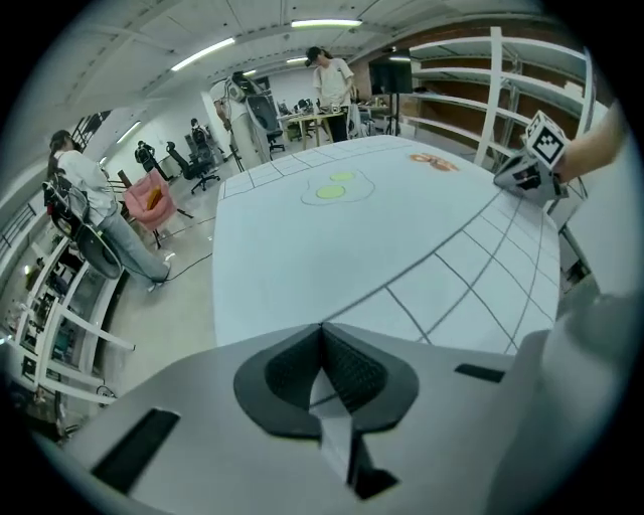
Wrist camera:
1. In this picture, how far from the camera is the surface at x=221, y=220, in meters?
0.226 m.
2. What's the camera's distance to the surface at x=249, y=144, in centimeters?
140.2 cm.
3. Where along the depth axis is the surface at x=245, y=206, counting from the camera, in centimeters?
24.1 cm.
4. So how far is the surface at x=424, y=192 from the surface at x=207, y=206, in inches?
97.1 in.
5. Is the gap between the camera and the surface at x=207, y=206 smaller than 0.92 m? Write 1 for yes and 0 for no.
0
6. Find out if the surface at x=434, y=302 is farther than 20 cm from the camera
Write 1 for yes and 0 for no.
0
